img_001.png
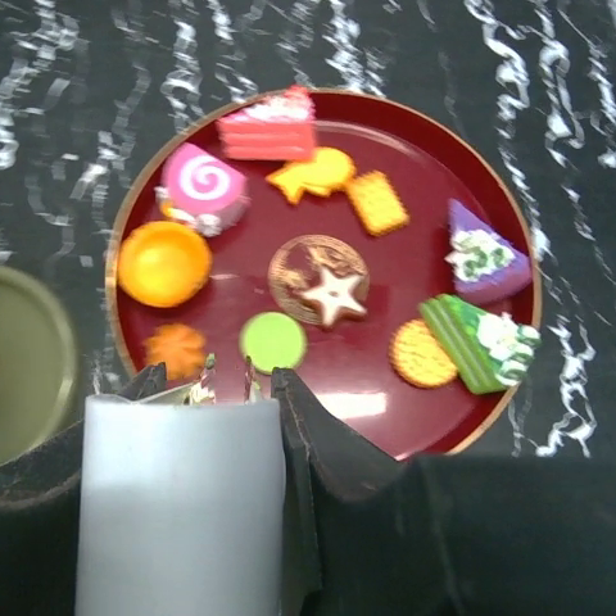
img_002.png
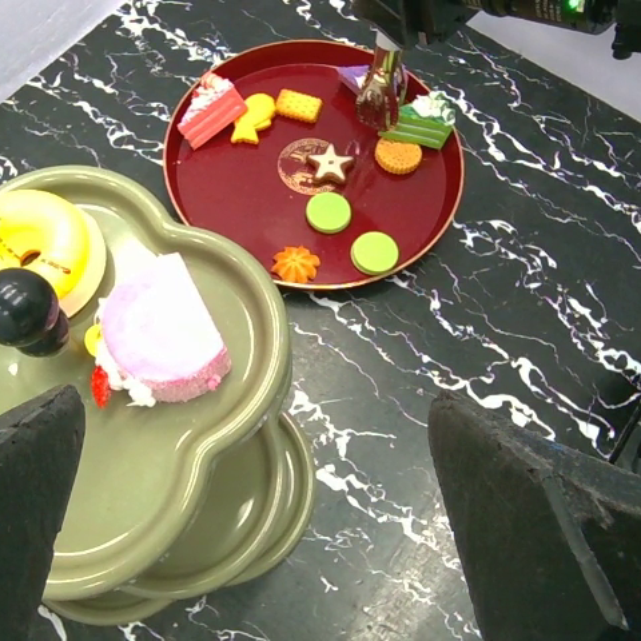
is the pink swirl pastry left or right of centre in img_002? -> left
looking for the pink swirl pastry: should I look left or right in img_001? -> left
